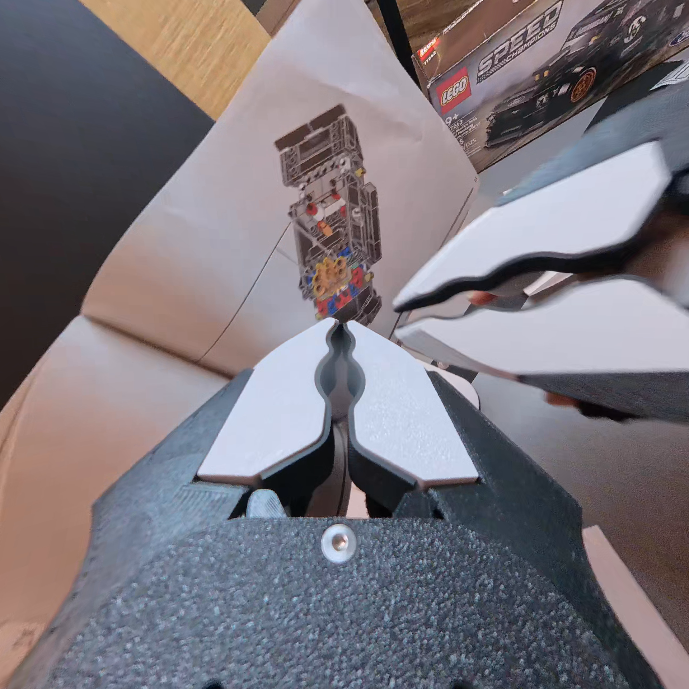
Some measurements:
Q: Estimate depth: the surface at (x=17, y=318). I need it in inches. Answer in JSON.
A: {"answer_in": 4.0}
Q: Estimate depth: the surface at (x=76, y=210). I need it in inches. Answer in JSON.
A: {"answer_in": 4.1}
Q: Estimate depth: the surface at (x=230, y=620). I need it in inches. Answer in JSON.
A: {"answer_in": 1.6}
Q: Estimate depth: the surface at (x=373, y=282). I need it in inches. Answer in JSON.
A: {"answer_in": 5.8}
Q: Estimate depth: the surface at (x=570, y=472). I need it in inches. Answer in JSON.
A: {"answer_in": 8.9}
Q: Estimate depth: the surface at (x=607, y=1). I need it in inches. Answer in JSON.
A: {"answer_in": 9.9}
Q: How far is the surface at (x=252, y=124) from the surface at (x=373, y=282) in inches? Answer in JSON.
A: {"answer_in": 3.3}
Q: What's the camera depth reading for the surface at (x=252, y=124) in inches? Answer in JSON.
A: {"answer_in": 4.5}
